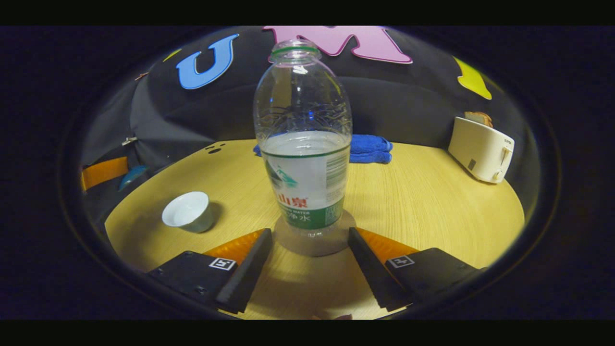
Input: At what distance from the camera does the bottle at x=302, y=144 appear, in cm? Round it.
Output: 8 cm
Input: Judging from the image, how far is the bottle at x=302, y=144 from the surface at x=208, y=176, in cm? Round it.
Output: 33 cm
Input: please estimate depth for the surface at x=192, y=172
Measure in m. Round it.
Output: 0.35 m
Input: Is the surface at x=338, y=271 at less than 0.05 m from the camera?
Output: no
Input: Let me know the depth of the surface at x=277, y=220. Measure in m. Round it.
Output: 0.18 m
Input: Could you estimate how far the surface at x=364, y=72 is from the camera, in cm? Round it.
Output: 30 cm
